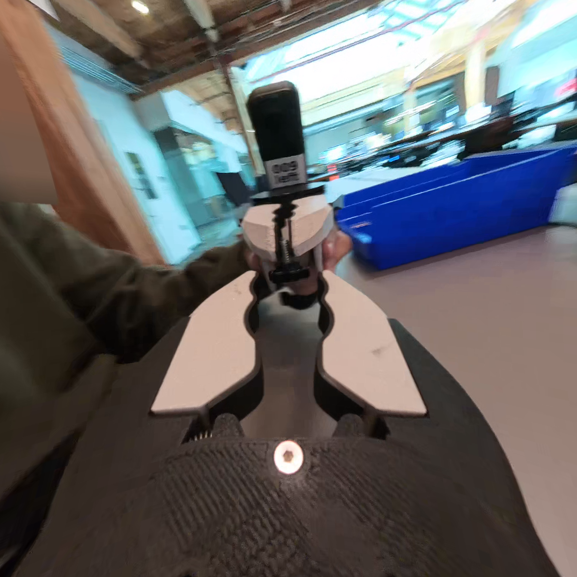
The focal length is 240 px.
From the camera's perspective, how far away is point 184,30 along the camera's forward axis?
155.83 inches

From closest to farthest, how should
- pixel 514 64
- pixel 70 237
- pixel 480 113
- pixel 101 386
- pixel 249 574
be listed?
pixel 249 574
pixel 101 386
pixel 70 237
pixel 480 113
pixel 514 64

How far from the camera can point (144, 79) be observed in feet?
14.031

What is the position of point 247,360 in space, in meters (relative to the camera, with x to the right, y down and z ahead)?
(-0.013, 0.023, 0.076)

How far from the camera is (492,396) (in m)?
0.170

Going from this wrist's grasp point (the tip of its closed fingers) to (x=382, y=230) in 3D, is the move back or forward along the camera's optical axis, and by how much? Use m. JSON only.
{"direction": "forward", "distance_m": 0.204}

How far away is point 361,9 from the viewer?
390.3cm

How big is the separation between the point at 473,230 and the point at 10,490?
56.5 centimetres

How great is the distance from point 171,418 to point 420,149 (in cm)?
404.5

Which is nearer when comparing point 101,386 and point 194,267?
point 101,386

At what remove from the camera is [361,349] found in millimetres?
80

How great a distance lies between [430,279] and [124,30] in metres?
5.729

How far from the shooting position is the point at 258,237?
143mm

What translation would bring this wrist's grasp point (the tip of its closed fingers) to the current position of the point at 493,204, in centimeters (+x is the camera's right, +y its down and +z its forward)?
(28.9, -11.0, 19.7)

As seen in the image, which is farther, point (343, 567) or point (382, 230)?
point (382, 230)

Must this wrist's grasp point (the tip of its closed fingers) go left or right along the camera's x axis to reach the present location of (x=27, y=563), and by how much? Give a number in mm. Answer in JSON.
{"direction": "left", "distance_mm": 44}

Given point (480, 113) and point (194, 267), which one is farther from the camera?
point (480, 113)

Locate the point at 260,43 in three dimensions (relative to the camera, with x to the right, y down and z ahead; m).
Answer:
(-0.482, -4.247, 4.200)

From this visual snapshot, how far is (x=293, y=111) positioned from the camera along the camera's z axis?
0.204 meters

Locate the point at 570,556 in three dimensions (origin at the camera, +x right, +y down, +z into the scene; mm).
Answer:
(120, 114, 103)

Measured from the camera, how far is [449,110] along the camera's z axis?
4.773m

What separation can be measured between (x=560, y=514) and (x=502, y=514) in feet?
0.423

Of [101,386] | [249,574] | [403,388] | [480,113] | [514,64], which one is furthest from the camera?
[514,64]

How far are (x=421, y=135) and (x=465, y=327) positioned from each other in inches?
179.01

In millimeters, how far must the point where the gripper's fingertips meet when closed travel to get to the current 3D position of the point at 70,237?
359

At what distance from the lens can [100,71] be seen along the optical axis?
3.488 m

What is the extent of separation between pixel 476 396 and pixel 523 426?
27 millimetres
